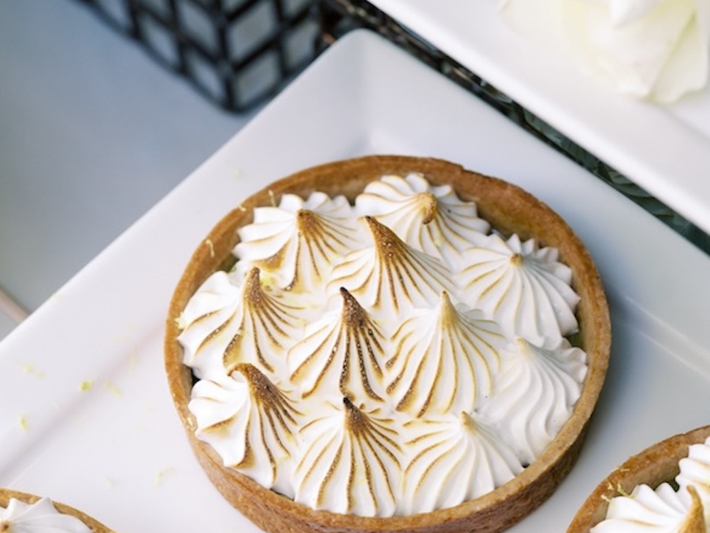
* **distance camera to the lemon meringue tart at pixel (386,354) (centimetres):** 47
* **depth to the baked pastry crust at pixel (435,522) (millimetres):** 459
